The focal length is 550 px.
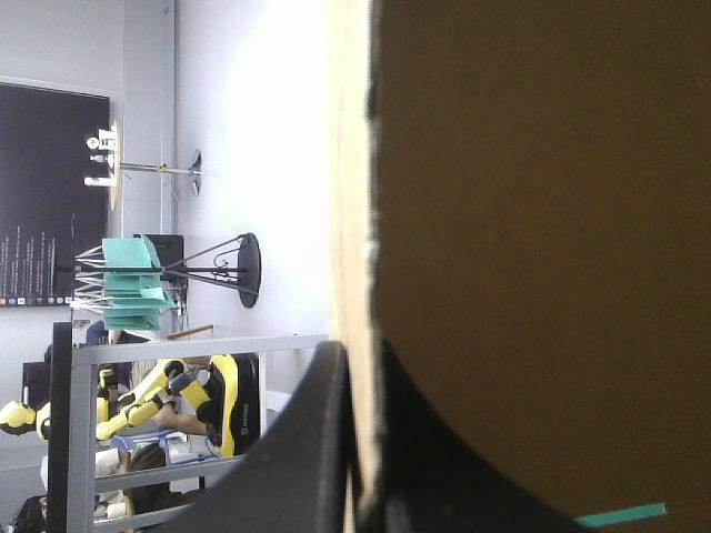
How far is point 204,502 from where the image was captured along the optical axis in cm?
6.4

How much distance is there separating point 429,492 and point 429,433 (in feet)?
0.050

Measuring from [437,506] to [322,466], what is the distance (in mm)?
17

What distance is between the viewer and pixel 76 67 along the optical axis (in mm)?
3686

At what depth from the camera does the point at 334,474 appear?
0.071m

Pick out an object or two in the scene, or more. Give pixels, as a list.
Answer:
- board (534, 222)

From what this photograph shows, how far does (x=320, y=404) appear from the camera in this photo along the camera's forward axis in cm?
8.9

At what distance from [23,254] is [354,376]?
3.853m

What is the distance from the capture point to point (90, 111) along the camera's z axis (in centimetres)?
366.7

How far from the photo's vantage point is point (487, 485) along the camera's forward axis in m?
0.067

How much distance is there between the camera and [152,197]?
155.71 inches

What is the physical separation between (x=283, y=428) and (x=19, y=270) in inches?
151.81

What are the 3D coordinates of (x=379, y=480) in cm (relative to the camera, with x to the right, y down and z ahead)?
(0.4, 3.2, 7.4)

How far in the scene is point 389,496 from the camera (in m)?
0.065

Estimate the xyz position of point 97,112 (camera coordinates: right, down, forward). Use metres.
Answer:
(-1.688, -0.843, 3.686)
